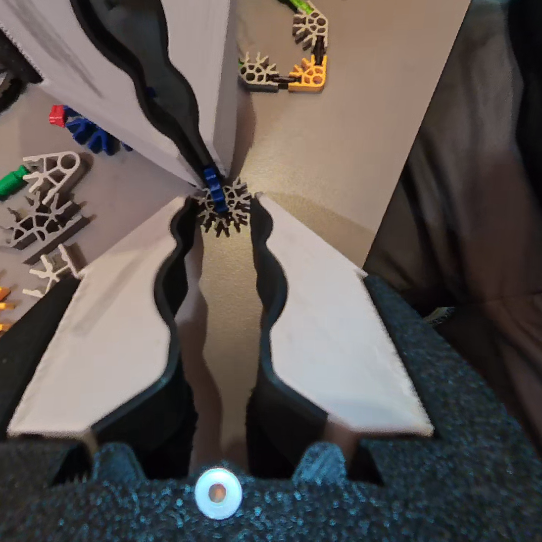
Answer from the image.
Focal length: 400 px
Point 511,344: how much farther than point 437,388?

~17.4 cm

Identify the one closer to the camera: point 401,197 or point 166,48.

point 166,48

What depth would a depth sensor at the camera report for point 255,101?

~15.8 cm

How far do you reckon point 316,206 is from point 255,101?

~5.1 cm

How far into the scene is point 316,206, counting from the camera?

~15.3 cm

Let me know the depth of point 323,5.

~16.5 cm

